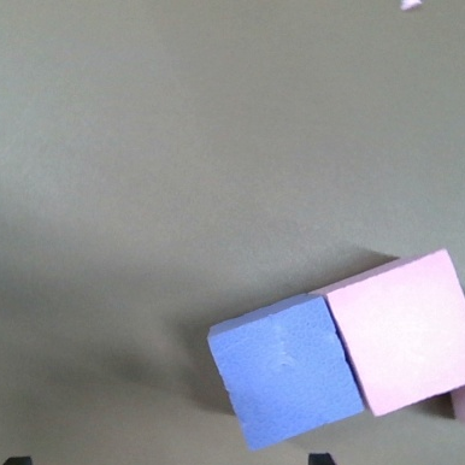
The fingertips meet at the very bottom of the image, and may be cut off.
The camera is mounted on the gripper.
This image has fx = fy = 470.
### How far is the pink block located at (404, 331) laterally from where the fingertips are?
Close to 4 in to the right.

